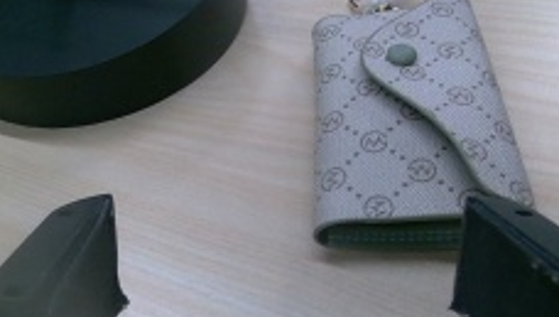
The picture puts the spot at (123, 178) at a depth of 20.5 cm.
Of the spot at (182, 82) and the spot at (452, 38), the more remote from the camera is the spot at (182, 82).
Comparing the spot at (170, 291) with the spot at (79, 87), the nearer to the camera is the spot at (170, 291).
